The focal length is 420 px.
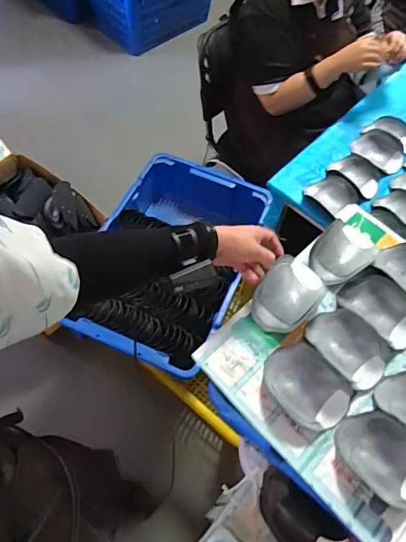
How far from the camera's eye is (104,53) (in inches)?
102.06

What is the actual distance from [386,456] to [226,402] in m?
0.250

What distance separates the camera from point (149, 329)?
1.146 meters

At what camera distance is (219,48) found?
1.413 meters

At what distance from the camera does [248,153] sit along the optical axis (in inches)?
66.56

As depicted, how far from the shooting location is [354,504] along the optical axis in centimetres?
61.1

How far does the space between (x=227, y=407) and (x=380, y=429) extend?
0.237 meters

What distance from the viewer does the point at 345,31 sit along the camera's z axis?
1296 mm

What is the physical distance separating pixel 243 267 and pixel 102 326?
1.804 feet

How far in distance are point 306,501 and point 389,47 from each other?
1.165 metres

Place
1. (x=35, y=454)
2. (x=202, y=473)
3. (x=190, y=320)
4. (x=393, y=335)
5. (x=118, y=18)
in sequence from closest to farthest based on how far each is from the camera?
(x=35, y=454) < (x=393, y=335) < (x=190, y=320) < (x=202, y=473) < (x=118, y=18)

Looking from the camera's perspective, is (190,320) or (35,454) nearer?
(35,454)

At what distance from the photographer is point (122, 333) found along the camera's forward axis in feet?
3.714

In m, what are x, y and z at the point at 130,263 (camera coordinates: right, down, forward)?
(-0.107, -0.011, 0.624)

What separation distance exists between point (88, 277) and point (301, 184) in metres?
0.719

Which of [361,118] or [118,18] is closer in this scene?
[361,118]

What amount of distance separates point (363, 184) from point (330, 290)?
0.481m

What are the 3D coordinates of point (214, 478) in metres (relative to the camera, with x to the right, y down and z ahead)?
(0.039, 0.717, 1.462)

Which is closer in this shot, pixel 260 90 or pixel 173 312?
pixel 173 312

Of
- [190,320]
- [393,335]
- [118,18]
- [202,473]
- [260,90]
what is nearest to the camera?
[393,335]

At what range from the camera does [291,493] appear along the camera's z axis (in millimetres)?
727

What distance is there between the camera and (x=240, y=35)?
4.367 feet

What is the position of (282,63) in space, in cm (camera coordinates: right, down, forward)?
(24.7, -64.3, 131.1)
